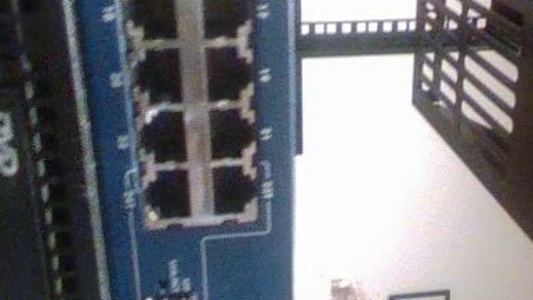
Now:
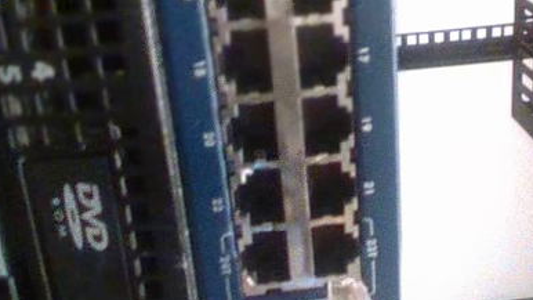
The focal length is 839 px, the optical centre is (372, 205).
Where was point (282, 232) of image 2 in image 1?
[184, 171]
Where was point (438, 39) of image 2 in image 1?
[346, 29]
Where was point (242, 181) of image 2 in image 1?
[147, 121]
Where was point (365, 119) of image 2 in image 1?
[263, 70]
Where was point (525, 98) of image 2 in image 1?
[425, 87]
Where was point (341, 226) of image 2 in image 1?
[240, 168]
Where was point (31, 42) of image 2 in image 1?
out of view
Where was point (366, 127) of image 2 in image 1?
[264, 78]
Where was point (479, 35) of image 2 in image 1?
[385, 28]
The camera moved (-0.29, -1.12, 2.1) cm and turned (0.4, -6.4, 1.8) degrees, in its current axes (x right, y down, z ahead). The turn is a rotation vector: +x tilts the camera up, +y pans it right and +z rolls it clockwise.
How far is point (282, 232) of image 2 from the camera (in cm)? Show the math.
Match in image 1: (184, 171)
Lens distortion: small
Without the rotation = (184, 171) rotated by (-0.4, 6.4, -1.8) degrees = (280, 182)
Shift in y = 182 - 232 = -50 px
Pixels from centre = 182 - 205 = -23 px
Depth = (focal length · move down - pixels from centre · move ahead) / shift = (839 · (-1.12) - (-23) · 2.1) / (-50) = (-939.68 - (-48.3)) / (-50) = -891.38 / (-50) = 17.8 cm
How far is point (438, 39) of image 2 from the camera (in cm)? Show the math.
Match in image 1: (346, 29)
Lens distortion: small
Without the rotation = (346, 29) rotated by (-0.4, 6.4, -1.8) degrees = (434, 34)
Shift in y = 34 - 39 = -5 px, too small to triangulate
Depth ≈ 92.0 cm
